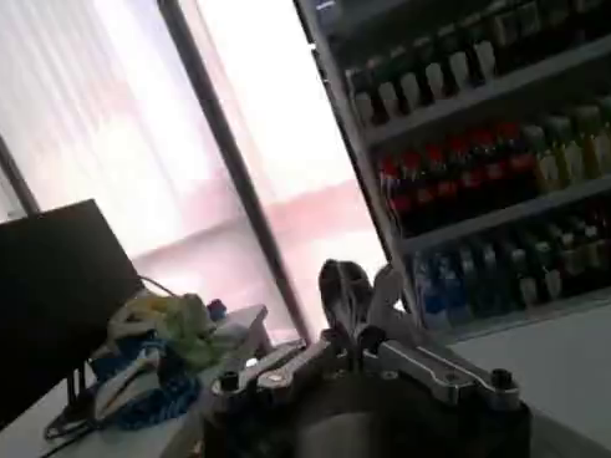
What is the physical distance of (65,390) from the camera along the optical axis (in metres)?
1.009

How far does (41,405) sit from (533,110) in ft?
5.626

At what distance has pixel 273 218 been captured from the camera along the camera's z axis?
6.721 feet

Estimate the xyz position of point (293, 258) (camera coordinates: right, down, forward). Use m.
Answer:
(-0.059, 0.148, 2.080)

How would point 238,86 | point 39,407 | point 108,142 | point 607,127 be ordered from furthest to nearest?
point 108,142 > point 238,86 > point 607,127 > point 39,407

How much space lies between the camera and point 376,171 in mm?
1315

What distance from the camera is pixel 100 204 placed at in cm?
228.7

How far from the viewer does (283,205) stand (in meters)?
2.021

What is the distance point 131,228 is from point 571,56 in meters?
2.112

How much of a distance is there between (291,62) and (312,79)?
0.388ft

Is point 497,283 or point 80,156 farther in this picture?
point 80,156

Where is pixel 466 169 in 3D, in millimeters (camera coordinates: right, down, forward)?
(480, -176, 1202)

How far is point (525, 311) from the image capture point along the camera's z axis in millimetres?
1235

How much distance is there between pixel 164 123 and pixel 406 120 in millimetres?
1320

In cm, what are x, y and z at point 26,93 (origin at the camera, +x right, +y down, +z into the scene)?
(-142.4, -69.1, 217.9)

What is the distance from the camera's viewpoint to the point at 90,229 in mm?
1022

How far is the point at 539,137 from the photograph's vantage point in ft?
3.740

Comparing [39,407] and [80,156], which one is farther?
[80,156]

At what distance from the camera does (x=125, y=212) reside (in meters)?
2.264

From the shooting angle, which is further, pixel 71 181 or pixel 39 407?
pixel 71 181

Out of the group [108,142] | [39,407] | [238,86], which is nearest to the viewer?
[39,407]

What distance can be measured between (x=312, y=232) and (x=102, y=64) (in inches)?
51.09

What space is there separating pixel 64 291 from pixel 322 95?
1319mm
